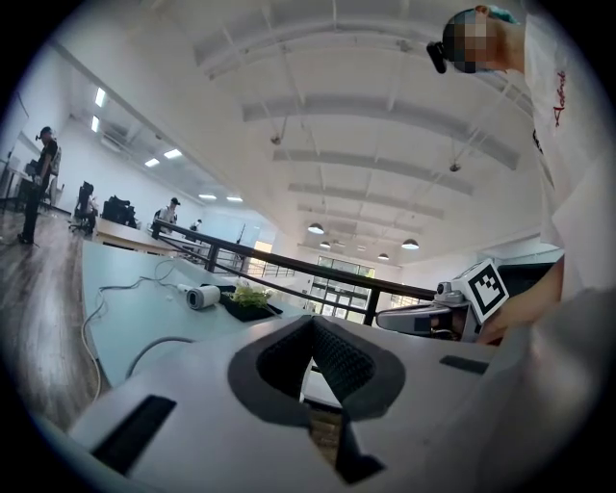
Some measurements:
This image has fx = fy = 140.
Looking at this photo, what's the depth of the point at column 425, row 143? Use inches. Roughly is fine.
82

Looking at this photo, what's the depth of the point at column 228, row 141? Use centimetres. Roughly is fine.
228

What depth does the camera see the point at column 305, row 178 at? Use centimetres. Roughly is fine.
452

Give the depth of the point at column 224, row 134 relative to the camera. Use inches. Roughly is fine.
84

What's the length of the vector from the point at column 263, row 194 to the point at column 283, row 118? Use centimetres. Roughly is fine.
216

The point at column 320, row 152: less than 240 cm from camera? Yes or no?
no

